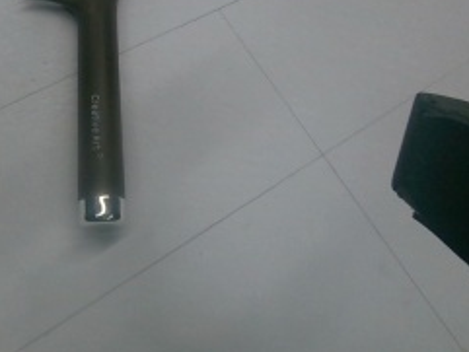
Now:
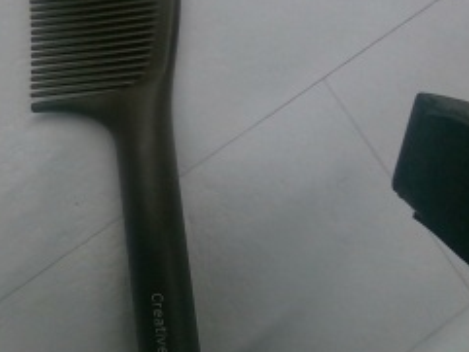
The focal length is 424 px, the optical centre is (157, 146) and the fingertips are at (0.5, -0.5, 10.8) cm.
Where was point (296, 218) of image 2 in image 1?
[196, 88]
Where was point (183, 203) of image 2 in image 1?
[120, 71]
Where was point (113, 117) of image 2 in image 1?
[78, 7]
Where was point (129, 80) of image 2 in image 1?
out of view
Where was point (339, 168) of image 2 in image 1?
[225, 60]
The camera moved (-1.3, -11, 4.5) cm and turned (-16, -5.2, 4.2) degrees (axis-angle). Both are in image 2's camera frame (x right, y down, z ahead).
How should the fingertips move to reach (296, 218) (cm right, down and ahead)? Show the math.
In image 1: (196, 88)
Lens distortion: small
With the camera's turn undone = (196, 88) rotated by (16, 5.2, -4.2) degrees = (231, -47)
Shift in y = -47 − 218 = -265 px
Pixels from centre = -47 − 146 = -193 px
Depth = (focal length × move down − pixels from centre × move ahead) / shift = (424 × (-11) − (-193) × 4.5) / (-265) = (-4664 − (-868.5)) / (-265) = -3795.5 / (-265) = 14.3 cm
Right of the camera = (x − centre x) × depth / focal length = (296 − 157) × 14.3 / 424 = 4.7 cm
Down from the camera = (y − centre y) × depth / focal length = (218 − 146) × 14.3 / 424 = 2.4 cm
From the fingertips = (right, down, depth) − fingertips = (4.7, 2.4, 14.3) − (0.5, -0.5, 10.8) = (4.2, 2.9, 3.5) cm
Between the fingers? no
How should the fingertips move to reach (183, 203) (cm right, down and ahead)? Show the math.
In image 1: (120, 71)
Lens distortion: small
With the camera's turn undone = (120, 71) rotated by (16, 5.2, -4.2) degrees = (147, -58)
Shift in y = -58 − 203 = -261 px
Pixels from centre = -58 − 146 = -204 px
Depth = (focal length × move down − pixels from centre × move ahead) / shift = (424 × (-11) − (-204) × 4.5) / (-261) = (-4664 − (-918)) / (-261) = -3746 / (-261) = 14.4 cm
Right of the camera = (x − centre x) × depth / focal length = (183 − 157) × 14.4 / 424 = 0.9 cm
Down from the camera = (y − centre y) × depth / focal length = (203 − 146) × 14.4 / 424 = 1.9 cm
From the fingertips = (right, down, depth) − fingertips = (0.9, 1.9, 14.4) − (0.5, -0.5, 10.8) = (0.4, 2.4, 3.6) cm
Between the fingers? no
